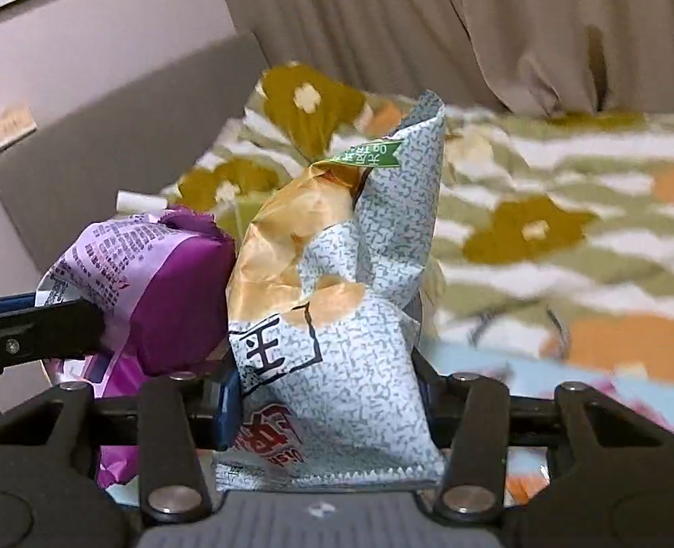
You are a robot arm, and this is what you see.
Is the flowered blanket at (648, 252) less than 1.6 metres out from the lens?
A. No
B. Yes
B
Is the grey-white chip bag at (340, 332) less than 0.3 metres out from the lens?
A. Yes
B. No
A
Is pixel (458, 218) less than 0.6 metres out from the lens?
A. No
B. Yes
A
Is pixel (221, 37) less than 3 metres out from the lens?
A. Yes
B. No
A
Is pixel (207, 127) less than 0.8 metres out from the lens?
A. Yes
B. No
B
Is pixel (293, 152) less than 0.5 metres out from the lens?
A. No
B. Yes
A
